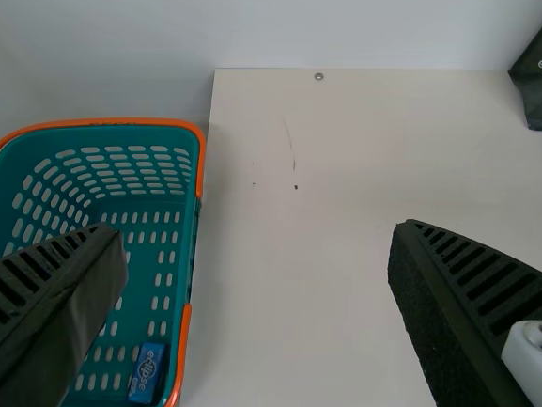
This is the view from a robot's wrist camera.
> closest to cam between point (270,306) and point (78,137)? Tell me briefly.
Point (270,306) sits closer.
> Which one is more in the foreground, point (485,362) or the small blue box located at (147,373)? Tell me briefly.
The nearer one is point (485,362).
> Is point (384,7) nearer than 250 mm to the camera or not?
no
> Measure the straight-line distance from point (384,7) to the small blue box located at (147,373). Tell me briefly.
That's roughly 608 mm.
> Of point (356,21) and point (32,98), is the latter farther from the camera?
yes
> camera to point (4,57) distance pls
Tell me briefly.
Around 592 mm.
